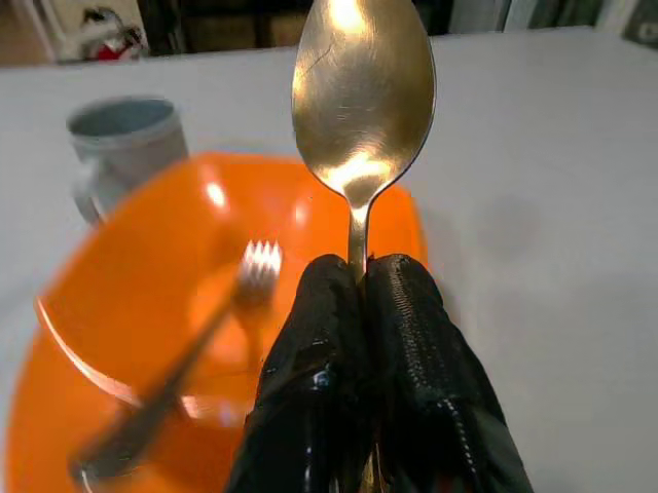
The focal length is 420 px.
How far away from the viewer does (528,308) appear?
0.894ft

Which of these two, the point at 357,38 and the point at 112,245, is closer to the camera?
the point at 357,38

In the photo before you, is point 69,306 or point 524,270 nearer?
point 69,306

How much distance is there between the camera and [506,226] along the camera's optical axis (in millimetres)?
336

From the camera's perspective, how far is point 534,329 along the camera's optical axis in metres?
0.261

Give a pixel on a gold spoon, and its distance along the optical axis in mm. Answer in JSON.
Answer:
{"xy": [360, 98], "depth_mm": 118}

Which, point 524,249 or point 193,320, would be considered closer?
point 193,320

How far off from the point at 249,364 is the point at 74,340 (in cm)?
8.5

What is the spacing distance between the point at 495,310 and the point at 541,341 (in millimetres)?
32

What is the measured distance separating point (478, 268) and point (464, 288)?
0.078ft

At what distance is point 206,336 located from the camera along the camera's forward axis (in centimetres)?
24.0

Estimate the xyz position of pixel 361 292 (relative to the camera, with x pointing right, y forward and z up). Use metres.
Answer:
(0.007, 0.099, -0.011)

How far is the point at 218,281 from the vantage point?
269 millimetres

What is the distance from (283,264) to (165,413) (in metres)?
0.125

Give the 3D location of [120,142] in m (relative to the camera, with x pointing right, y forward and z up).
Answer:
(-0.135, 0.270, 0.066)

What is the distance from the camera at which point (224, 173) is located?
281 millimetres

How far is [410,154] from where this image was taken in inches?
4.54

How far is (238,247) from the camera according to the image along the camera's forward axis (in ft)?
0.920
